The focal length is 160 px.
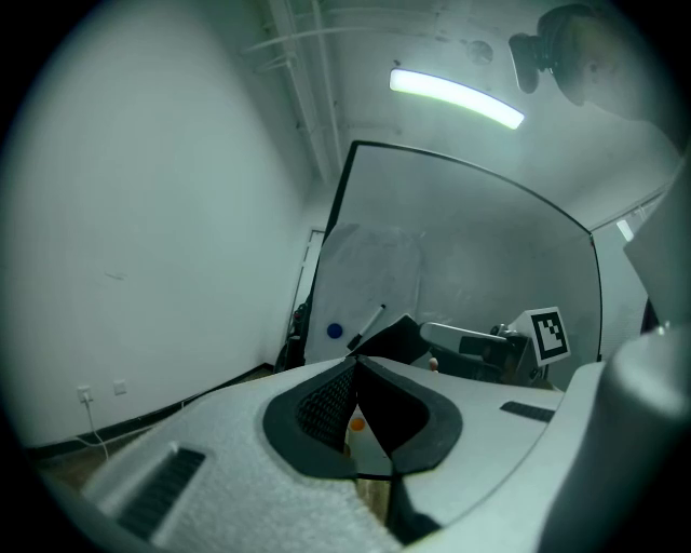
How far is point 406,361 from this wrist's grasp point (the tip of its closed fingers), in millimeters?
115

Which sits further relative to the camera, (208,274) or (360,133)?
(360,133)

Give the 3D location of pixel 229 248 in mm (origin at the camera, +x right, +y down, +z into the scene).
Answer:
(-1130, -263, 1333)

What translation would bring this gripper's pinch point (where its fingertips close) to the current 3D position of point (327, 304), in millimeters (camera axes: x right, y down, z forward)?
(-51, 2, 215)

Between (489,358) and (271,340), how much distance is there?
2.666m

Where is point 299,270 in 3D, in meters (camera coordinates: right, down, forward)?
(-0.769, -0.096, 2.476)

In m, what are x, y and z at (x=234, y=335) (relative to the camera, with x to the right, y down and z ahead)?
(-1.259, 0.648, 1.532)

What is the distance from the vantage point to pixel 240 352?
1626mm

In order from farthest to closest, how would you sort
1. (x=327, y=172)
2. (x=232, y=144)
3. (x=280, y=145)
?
(x=327, y=172), (x=280, y=145), (x=232, y=144)

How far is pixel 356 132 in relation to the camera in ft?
6.128

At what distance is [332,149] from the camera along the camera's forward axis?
6.904ft

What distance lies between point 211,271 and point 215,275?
66 millimetres

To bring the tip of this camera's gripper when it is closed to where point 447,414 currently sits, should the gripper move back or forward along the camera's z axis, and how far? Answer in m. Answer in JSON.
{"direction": "back", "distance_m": 0.066}

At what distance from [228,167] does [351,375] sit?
174.7 cm

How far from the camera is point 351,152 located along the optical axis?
41.2 cm

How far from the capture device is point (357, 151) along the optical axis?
41.3cm

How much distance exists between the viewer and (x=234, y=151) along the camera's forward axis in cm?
106.1

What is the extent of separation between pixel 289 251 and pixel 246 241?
2.993ft

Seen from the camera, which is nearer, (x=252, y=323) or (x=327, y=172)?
(x=252, y=323)

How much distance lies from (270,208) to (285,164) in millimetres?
673

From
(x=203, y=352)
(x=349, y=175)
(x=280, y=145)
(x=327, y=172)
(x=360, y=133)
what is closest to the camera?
(x=349, y=175)

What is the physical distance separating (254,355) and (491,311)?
97.10 inches

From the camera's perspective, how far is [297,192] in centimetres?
230.5

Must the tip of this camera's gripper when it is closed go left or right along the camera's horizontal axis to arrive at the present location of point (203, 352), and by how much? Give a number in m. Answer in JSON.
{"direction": "left", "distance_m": 1.336}

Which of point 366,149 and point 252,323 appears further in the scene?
point 252,323

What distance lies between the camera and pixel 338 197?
0.380m

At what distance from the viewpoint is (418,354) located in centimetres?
19.0
